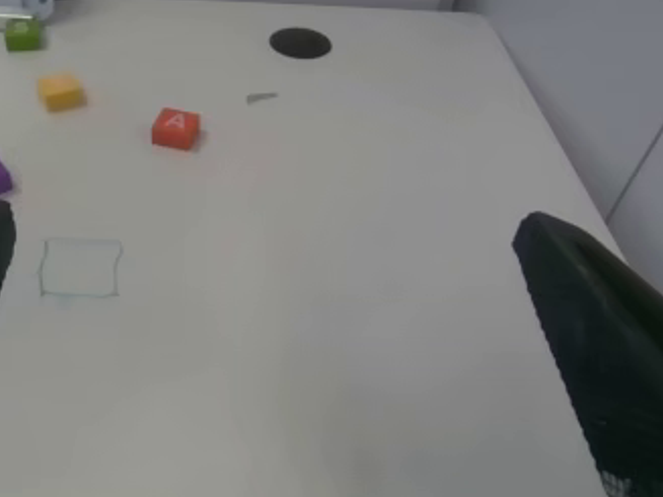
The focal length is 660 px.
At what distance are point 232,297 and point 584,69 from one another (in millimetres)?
354

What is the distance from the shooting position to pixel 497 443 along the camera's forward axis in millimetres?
362

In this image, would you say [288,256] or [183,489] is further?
[288,256]

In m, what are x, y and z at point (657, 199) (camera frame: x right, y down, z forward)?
(0.218, -0.033, 0.494)

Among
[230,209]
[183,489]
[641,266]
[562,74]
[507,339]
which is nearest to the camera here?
[183,489]

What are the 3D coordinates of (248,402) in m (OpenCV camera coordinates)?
(-0.045, 0.083, 0.352)

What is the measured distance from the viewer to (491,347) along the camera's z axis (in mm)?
408

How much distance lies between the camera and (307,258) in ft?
1.43

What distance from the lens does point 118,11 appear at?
2.086 ft

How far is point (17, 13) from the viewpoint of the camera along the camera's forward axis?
0.58m

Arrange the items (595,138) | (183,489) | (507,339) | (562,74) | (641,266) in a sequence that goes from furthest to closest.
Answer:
(562,74), (595,138), (641,266), (507,339), (183,489)

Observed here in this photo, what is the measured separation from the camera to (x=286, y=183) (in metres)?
0.48

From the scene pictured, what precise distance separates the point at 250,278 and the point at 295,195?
8.8 cm

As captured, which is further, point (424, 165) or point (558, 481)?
point (424, 165)

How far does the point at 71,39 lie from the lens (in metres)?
0.59

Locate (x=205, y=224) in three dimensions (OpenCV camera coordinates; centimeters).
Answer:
(-8.6, -1.7, 44.2)

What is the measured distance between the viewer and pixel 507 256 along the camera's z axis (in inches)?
18.36

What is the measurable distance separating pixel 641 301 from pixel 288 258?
33.2 centimetres

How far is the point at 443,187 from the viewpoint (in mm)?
509

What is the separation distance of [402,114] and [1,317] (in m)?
0.36

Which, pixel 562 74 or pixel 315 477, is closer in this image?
pixel 315 477

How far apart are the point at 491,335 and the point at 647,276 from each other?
0.505 feet

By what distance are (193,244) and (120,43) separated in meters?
0.27
